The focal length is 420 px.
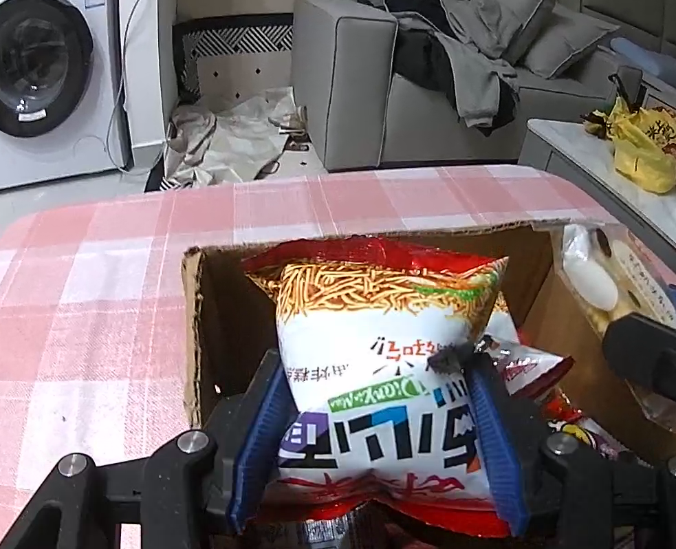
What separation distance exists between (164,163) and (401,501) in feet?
4.982

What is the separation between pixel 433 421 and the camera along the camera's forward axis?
9.0 cm

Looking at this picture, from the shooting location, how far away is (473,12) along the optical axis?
1590 mm

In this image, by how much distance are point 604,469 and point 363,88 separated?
4.354 feet

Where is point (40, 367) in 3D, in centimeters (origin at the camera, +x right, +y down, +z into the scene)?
(-26.6, 8.4, 30.2)

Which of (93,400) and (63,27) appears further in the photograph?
(63,27)

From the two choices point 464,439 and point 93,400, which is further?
point 93,400

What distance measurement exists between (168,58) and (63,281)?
4.884 feet

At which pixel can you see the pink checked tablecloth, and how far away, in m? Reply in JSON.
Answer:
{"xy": [67, 302], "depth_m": 0.362}

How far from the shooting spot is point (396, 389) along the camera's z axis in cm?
9.1

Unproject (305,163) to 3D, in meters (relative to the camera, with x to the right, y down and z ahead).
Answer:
(-0.123, -0.409, 1.530)

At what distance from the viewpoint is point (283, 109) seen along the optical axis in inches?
76.77

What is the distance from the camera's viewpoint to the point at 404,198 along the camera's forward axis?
0.484 meters

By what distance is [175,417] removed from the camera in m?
0.289

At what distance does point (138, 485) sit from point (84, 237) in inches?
18.12

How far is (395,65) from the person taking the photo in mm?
1244

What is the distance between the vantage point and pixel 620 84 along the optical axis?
95.4cm

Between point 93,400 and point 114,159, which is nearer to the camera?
point 93,400

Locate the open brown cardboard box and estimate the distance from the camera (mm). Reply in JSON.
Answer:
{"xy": [198, 329], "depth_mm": 187}
